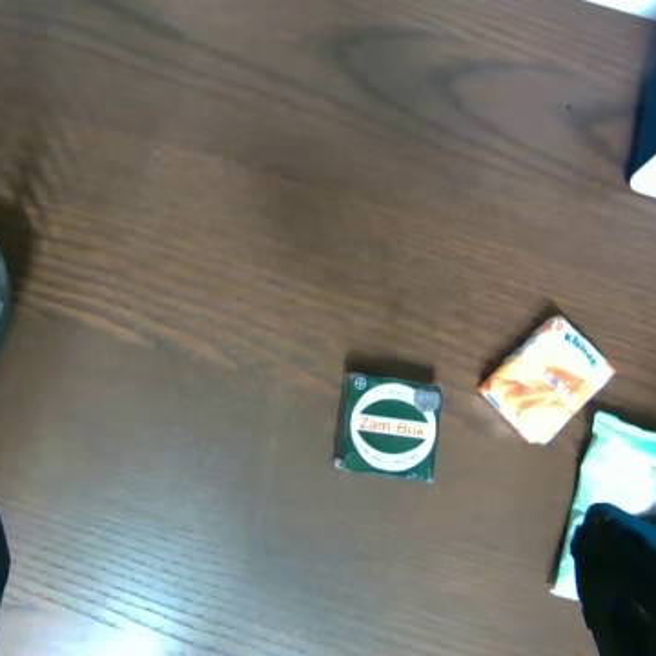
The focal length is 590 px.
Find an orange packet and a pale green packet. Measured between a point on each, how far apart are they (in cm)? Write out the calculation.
Orange packet: pixel (554, 374), depth ≈ 39.3 cm
Pale green packet: pixel (642, 471), depth ≈ 41.2 cm
Offset across the image ≈ 9.9 cm
Depth offset = 41.2 - 39.3 = 1.9 cm
Total distance = √(offset across the image² + depth offset²) = √(9.9² + 1.9²) = 10.1 cm
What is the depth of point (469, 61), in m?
0.46
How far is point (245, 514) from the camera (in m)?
0.40
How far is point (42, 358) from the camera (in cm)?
40.3
